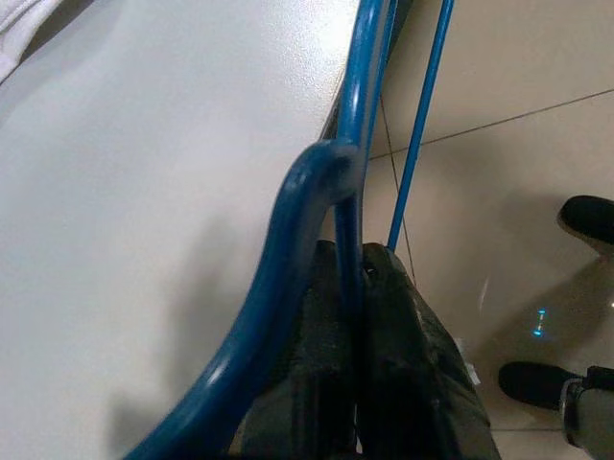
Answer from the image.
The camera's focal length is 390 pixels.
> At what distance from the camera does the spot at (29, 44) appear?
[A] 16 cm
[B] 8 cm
A
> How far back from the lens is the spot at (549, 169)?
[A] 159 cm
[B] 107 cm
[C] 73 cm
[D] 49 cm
C
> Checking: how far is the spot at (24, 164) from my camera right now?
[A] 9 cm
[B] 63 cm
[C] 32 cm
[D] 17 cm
D
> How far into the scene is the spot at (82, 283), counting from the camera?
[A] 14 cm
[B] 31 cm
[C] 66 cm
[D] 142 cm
A
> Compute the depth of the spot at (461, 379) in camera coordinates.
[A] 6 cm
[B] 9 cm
A
